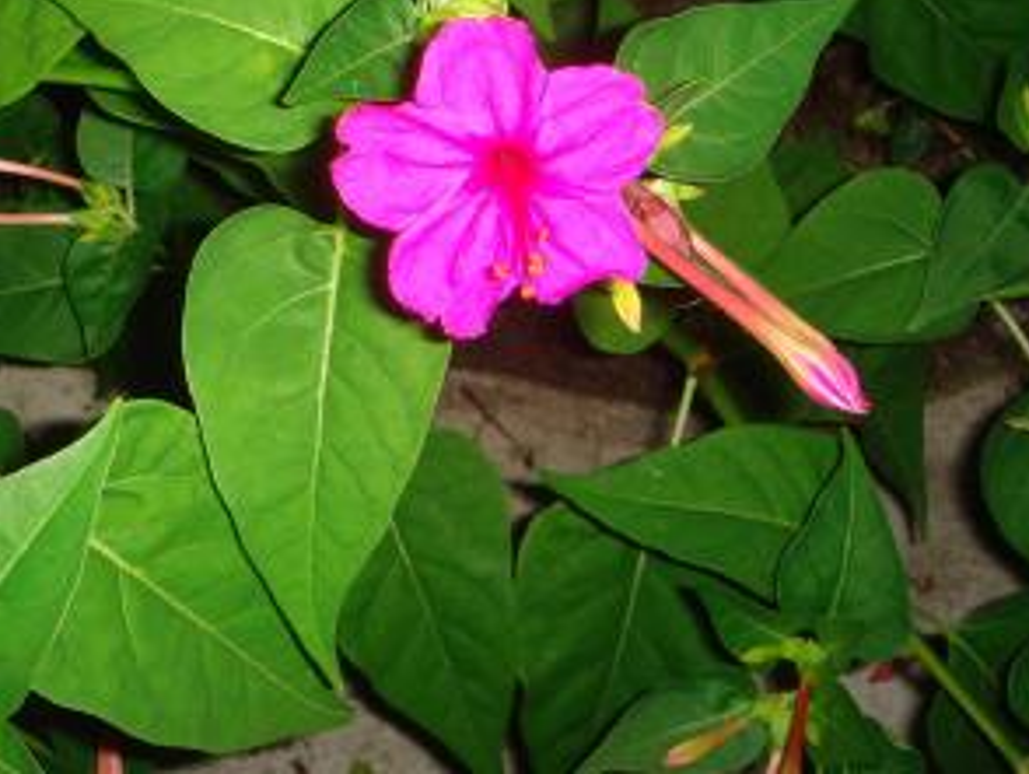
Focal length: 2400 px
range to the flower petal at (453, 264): 239 millimeters
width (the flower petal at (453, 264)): 13 millimeters
